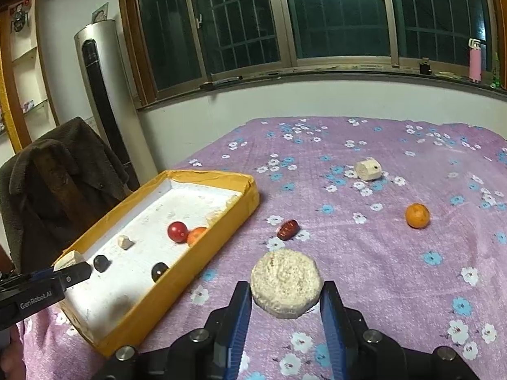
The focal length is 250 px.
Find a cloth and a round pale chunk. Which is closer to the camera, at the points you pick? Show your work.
Cloth: at (90, 169), depth ~ 82.5 cm
Round pale chunk: at (285, 280), depth ~ 10.1 cm
Compare the depths: 10.1 < 82.5
Closer: round pale chunk
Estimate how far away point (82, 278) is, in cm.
18.7
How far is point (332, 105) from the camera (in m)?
1.221
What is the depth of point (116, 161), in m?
0.970
